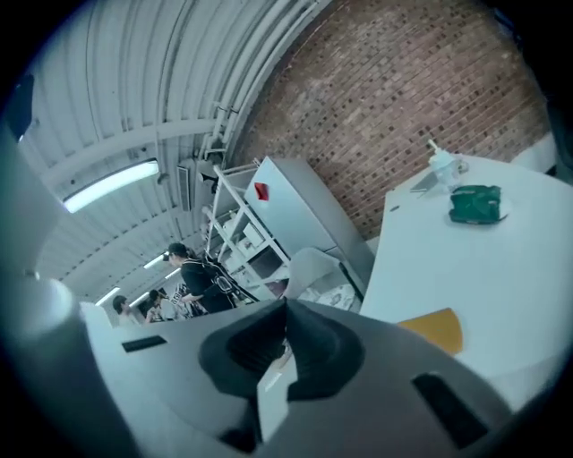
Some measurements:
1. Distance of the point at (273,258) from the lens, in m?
2.10
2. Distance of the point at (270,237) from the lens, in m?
1.34
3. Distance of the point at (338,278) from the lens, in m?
1.07
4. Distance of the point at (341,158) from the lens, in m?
1.20
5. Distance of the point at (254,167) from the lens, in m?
1.69
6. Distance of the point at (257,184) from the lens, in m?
1.12
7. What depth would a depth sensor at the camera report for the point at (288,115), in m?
1.24
